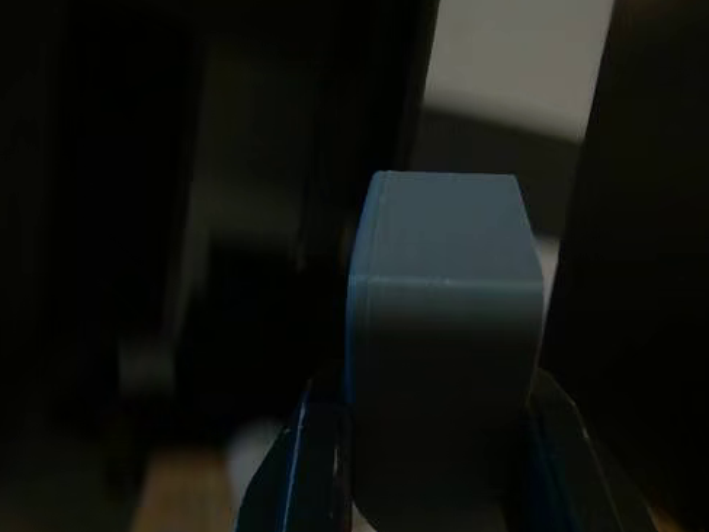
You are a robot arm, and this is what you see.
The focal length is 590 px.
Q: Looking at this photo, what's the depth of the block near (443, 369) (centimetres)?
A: 7.8 centimeters.
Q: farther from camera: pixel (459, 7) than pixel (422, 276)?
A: Yes.
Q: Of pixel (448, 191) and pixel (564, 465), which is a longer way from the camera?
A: Pixel (448, 191).
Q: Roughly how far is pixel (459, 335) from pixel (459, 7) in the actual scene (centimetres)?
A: 84.7 centimeters.
